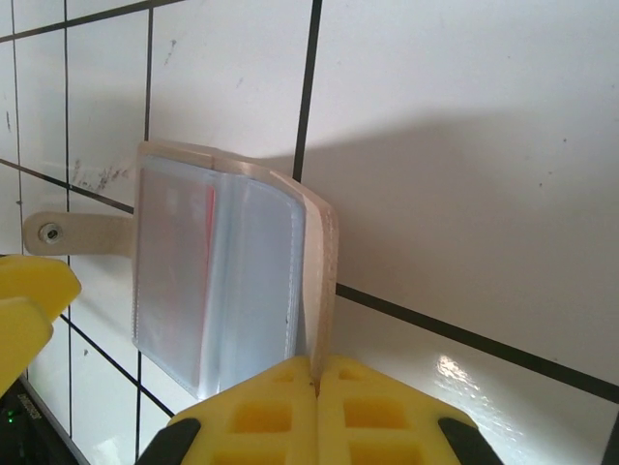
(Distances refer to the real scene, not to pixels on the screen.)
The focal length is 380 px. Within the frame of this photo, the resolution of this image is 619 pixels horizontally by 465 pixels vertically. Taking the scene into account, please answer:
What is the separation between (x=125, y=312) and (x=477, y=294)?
19.5cm

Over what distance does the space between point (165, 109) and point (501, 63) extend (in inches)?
5.57

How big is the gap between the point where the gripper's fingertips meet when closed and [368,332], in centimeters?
3.0

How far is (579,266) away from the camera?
0.272 feet

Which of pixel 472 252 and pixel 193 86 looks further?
pixel 193 86

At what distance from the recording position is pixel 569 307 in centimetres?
8.5

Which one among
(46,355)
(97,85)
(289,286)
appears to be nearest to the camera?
(289,286)

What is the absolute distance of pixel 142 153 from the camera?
7.21 inches

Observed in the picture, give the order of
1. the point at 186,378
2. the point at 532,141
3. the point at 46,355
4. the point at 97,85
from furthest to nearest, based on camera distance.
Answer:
the point at 46,355, the point at 97,85, the point at 186,378, the point at 532,141

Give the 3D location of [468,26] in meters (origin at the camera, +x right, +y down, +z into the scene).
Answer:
(0.039, -0.051, 0.092)

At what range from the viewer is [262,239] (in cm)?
12.6

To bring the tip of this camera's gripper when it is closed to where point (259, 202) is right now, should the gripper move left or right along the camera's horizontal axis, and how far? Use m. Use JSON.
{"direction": "left", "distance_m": 0.018}

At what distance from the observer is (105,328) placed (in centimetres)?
23.8

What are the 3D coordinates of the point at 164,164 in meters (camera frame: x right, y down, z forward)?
(-0.063, -0.031, 0.165)

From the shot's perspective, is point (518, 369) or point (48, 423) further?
point (48, 423)

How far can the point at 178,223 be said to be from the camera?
0.523 feet

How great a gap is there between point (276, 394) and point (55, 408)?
1.110ft

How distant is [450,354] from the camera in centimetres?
10.2

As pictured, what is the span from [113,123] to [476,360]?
208mm

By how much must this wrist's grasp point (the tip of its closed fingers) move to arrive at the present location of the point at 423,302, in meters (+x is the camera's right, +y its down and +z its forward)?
(0.030, -0.016, 0.013)

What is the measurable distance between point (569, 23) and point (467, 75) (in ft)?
0.070

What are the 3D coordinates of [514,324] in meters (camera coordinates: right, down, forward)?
(0.050, 0.021, 0.092)

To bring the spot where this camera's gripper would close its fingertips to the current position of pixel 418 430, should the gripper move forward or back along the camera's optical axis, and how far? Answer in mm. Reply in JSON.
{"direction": "back", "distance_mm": 34}

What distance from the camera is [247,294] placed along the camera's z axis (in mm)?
134

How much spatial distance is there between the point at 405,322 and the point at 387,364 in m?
0.015

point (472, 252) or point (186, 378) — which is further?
point (186, 378)

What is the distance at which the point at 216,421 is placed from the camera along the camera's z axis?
0.063 meters
